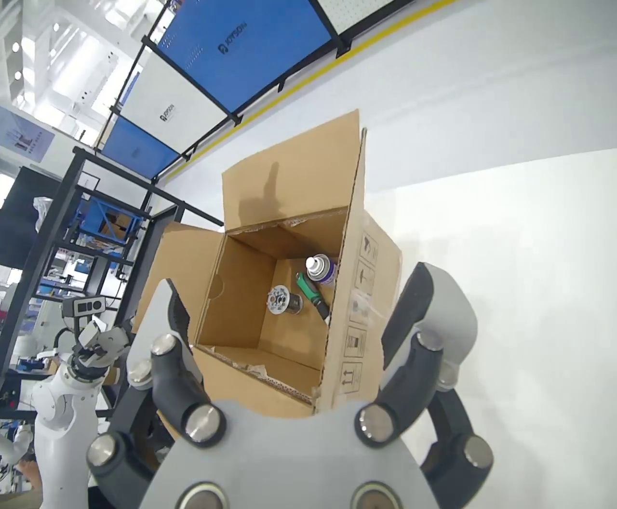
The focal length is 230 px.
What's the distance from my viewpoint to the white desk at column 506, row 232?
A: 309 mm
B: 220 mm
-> A
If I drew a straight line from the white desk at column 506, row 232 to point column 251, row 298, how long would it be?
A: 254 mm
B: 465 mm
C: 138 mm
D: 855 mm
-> B
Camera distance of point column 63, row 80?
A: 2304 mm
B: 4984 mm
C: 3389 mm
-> C
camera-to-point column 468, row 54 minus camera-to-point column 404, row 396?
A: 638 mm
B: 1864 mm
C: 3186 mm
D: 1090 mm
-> D
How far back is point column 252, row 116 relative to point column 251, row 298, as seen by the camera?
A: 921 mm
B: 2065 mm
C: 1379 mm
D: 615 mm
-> B
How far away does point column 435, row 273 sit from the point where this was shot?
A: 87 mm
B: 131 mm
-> A
